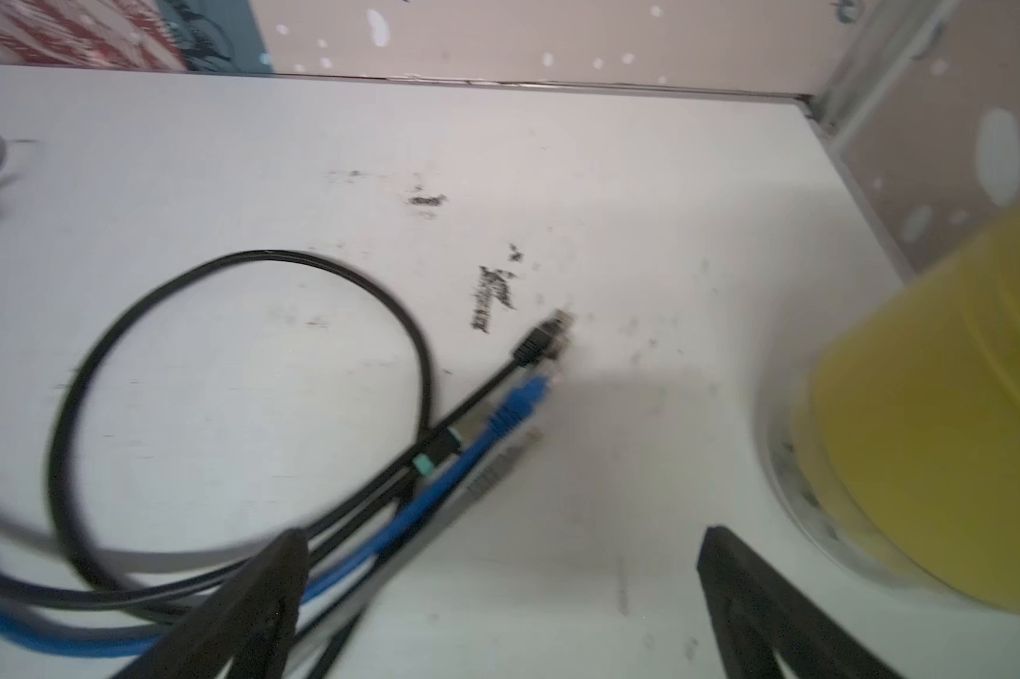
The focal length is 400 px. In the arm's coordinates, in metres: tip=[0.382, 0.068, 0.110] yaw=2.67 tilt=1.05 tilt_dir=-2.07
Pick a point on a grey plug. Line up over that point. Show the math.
Grey plug: pixel (496, 470)
Spot straight below the gripper: (489, 570)
Offset right in the image ≈ 0.003 m
Offset up in the image ≈ 0.038 m
Image right, in the arm's axes = (cos(yaw), sin(yaw)) = (cos(2.67), sin(2.67)) = (-0.891, 0.454)
Image up, in the arm's axes = (-sin(yaw), cos(yaw)) = (-0.454, -0.891)
Move = offset right × image right + offset up × image up = 0.003 × (-0.891, 0.454) + 0.038 × (-0.454, -0.891) = (-0.020, -0.032) m
Goal = tip + move = (0.382, 0.068) + (-0.020, -0.032) = (0.362, 0.036) m
Distance to move = √((-0.020)² + (-0.032)²) = 0.038 m
Lined up to begin with (within 0.02 m)? 0.038 ≥ 0.02, so no
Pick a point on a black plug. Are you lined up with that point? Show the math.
Black plug: pixel (544, 336)
Spot straight below the gripper: (489, 570)
Offset right in the image ≈ 0.030 m
Offset up in the image ≈ 0.107 m
Image right, in the arm's axes = (cos(yaw), sin(yaw)) = (cos(2.67), sin(2.67)) = (-0.891, 0.454)
Image up, in the arm's axes = (-sin(yaw), cos(yaw)) = (-0.454, -0.891)
Move = offset right × image right + offset up × image up = 0.030 × (-0.891, 0.454) + 0.107 × (-0.454, -0.891) = (-0.075, -0.082) m
Goal = tip + move = (0.382, 0.068) + (-0.075, -0.082) = (0.307, -0.014) m
Distance to move = √((-0.075)² + (-0.082)²) = 0.111 m
Lined up (within 0.02 m)? 0.111 ≥ 0.02, so no
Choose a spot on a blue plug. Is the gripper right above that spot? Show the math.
Blue plug: pixel (517, 408)
Spot straight below the gripper: (489, 570)
Offset right in the image ≈ 0.011 m
Offset up in the image ≈ 0.060 m
Image right, in the arm's axes = (cos(yaw), sin(yaw)) = (cos(2.67), sin(2.67)) = (-0.891, 0.454)
Image up, in the arm's axes = (-sin(yaw), cos(yaw)) = (-0.454, -0.891)
Move = offset right × image right + offset up × image up = 0.011 × (-0.891, 0.454) + 0.060 × (-0.454, -0.891) = (-0.037, -0.048) m
Goal = tip + move = (0.382, 0.068) + (-0.037, -0.048) = (0.345, 0.020) m
Distance to move = √((-0.037)² + (-0.048)²) = 0.061 m
Lined up (within 0.02 m)? 0.061 ≥ 0.02, so no
